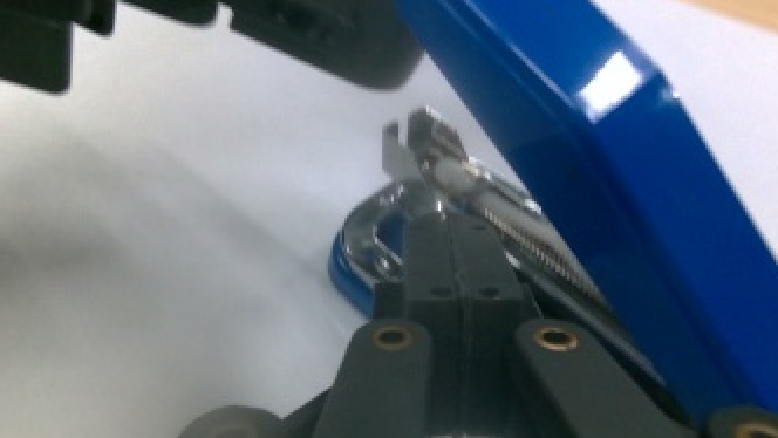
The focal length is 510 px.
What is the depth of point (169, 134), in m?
0.19
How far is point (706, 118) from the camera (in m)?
0.19
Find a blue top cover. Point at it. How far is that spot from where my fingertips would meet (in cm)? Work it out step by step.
Where the fingertips would meet: at (440, 253), depth ~ 11.2 cm
Blue top cover: at (561, 87), depth ~ 8.3 cm
Ahead = object depth - fingertip depth = 8.3 - 11.2 = -2.9 cm
Right of the fingertips ~ 1.7 cm
Down from the fingertips ~ -2.9 cm
Straight-line distance = sqrt(ahead**2 + right**2 + down**2) = sqrt((-2.9)**2 + 1.7**2 + (-2.9)**2) = 4.4 cm
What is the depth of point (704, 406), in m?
0.08
